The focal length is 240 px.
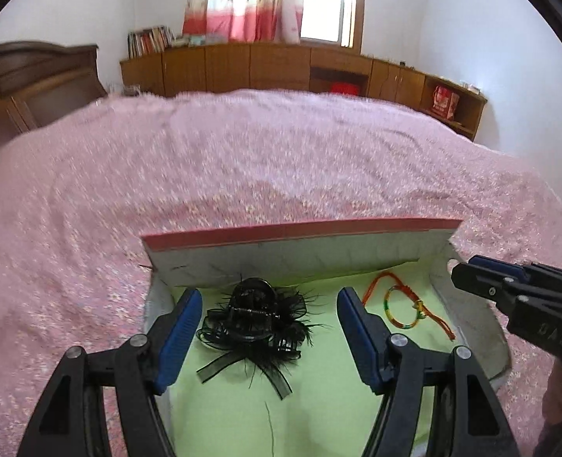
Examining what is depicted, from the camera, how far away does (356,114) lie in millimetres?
777

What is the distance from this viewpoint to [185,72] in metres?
1.569

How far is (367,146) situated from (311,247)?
1.078 ft

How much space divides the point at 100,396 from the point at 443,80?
2.372 m

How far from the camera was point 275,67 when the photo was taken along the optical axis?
66.52 inches

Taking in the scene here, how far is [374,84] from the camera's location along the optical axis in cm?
182.8

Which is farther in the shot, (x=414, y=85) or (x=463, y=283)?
(x=414, y=85)

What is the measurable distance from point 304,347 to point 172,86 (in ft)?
7.057

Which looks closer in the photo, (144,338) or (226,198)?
(144,338)

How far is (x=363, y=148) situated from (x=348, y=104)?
652mm

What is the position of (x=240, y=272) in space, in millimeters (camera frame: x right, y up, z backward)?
(-31, -33, -179)

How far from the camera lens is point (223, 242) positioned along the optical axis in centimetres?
15.3

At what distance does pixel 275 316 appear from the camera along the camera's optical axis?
0.150m

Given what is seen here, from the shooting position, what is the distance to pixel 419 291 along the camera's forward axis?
0.220 meters

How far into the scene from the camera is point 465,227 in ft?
0.978

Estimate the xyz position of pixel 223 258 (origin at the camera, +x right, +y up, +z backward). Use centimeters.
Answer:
(-4.0, -2.1, -16.3)

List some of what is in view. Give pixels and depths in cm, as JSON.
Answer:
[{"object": "black feathered hair clip", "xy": [254, 323], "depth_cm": 14.3}, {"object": "red-rimmed cardboard box", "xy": [302, 230], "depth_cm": 16.1}]

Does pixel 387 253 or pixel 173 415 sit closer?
pixel 173 415
